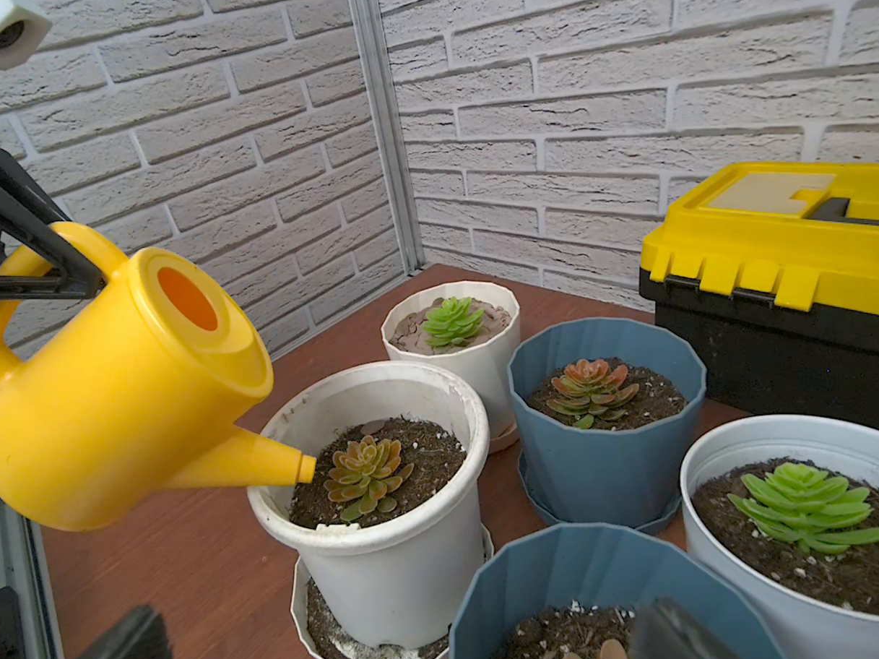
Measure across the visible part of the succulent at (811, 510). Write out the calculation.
Actual size: about 4.1 cm
Edge pixels: (798, 544), (828, 472)
Size in the image = sqrt((828 - 798)^2 + (544 - 472)^2) = 78 px
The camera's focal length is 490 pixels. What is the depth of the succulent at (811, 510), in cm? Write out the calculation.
Depth = focal length * actual size / size in the image = 490 * 4.1 / 78 = 25.8 cm
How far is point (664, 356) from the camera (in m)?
0.391
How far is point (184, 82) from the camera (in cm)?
68.0
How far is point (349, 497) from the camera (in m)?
0.345
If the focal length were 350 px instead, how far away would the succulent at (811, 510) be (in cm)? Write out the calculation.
Depth = focal length * actual size / size in the image = 350 * 4.1 / 78 = 18.4 cm
